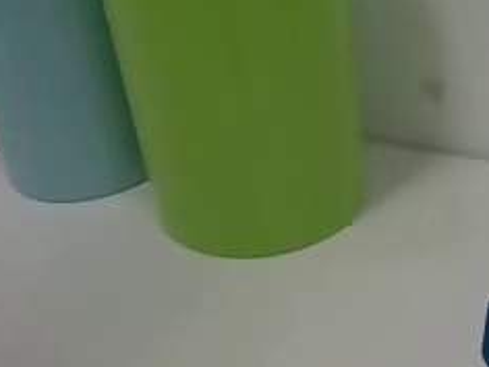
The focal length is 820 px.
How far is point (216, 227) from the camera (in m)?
0.524
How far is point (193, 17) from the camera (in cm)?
45.7
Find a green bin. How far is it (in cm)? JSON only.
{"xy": [228, 25], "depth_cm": 45.7}
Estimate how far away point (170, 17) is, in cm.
46.1
